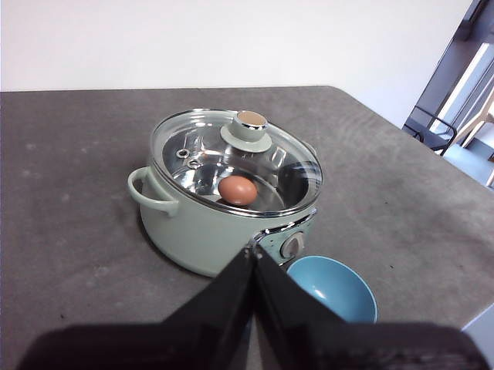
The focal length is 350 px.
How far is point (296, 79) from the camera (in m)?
1.118
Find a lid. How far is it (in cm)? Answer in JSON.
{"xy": [201, 146], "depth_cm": 51.5}
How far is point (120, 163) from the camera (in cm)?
62.9
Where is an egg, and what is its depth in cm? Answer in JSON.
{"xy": [237, 190], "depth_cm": 51.8}
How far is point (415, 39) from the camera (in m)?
1.304
